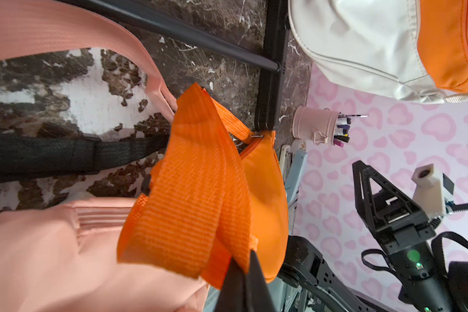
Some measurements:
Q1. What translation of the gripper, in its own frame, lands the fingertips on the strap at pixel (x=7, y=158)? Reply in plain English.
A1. 15.1 cm left, 1.2 cm up and 5.8 cm forward, relative to the hand.

